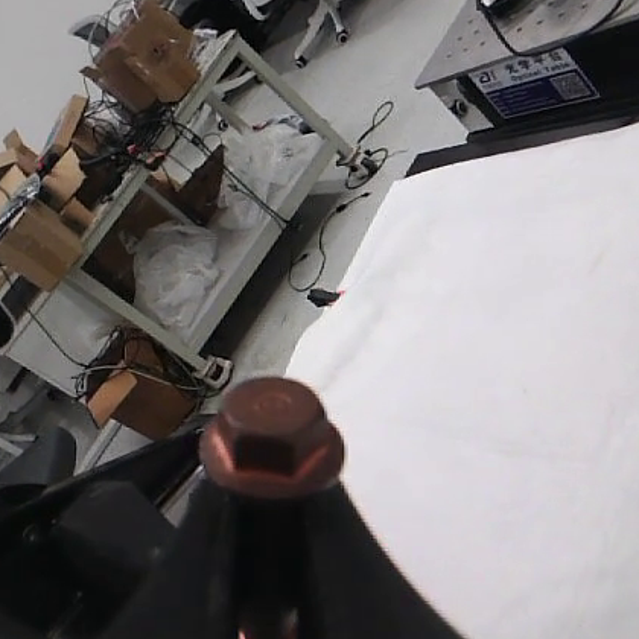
1. The bolt located at 270,446 — how wide is it in reality? (in cm) Answer in JSON.
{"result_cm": 1.9}
2. please estimate depth for the bolt located at 270,446
(in cm) Answer in JSON.
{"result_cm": 9.7}
